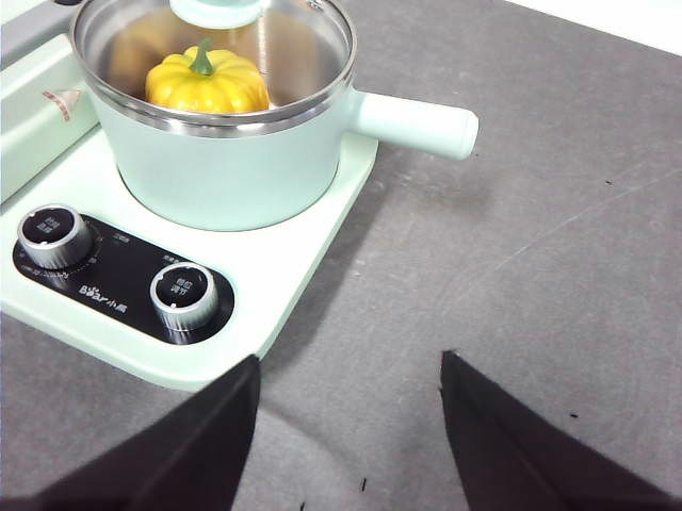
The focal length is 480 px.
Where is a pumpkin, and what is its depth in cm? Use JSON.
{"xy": [208, 83], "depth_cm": 31.0}
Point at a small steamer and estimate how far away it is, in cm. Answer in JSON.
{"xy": [233, 170], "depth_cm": 26.6}
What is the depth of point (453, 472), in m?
0.294
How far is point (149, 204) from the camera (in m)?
0.304
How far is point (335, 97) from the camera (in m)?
0.270
